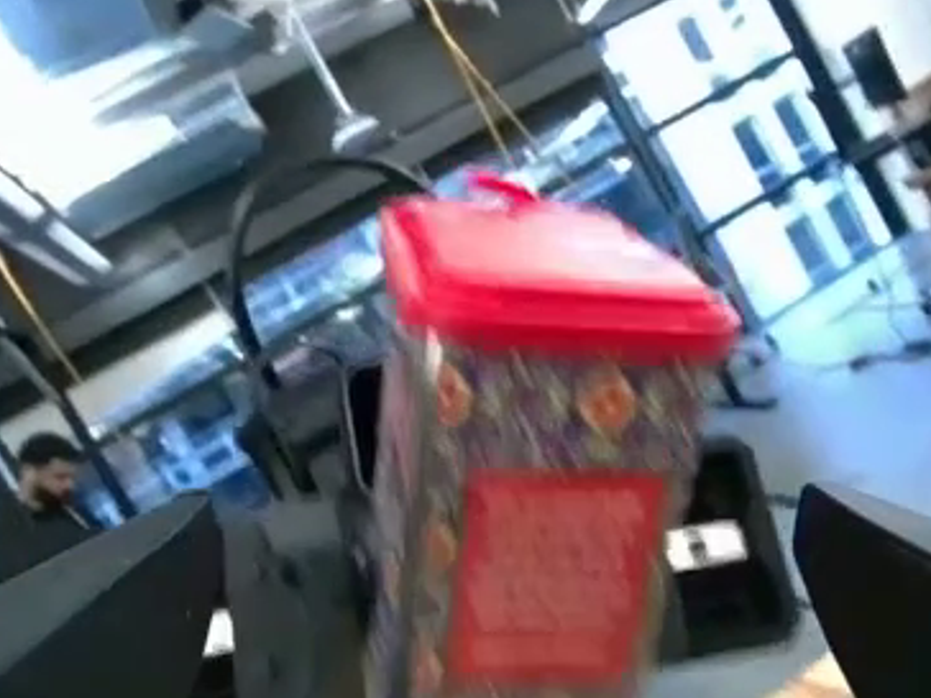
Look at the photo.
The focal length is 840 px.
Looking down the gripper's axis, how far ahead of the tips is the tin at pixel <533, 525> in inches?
0.4 in.
